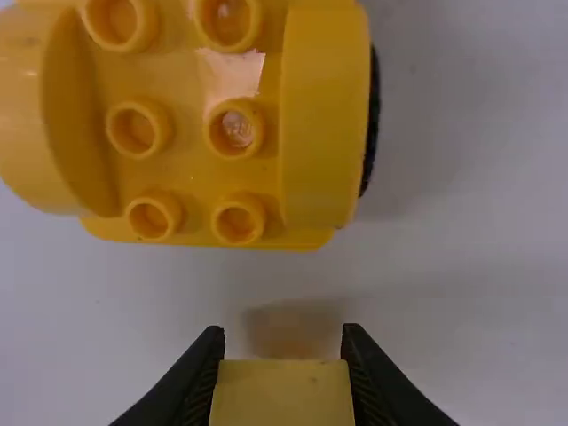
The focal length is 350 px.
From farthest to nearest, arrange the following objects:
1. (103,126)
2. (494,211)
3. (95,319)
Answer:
(95,319) > (494,211) > (103,126)

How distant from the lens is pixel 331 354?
0.343 feet

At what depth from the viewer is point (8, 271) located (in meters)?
0.102

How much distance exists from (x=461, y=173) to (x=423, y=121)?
0.049 feet

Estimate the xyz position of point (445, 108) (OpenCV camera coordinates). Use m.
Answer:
(0.033, -0.022, 0.070)

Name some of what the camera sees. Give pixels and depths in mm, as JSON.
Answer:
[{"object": "yellow block", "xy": [280, 396], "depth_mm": 78}]

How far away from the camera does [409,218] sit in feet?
0.270

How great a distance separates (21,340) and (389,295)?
0.120 m

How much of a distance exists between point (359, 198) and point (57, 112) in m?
0.060

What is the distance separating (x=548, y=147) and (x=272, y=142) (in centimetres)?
6.1

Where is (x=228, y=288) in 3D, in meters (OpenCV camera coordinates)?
(-0.016, 0.020, 0.097)

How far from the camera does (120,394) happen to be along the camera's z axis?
4.86 inches

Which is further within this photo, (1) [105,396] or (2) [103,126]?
(1) [105,396]

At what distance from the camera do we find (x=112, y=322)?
0.352 ft

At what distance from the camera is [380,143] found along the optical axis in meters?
0.075

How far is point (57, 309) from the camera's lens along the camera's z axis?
10.7cm

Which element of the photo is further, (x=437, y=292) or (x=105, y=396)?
(x=105, y=396)

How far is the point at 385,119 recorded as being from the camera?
7.2 cm
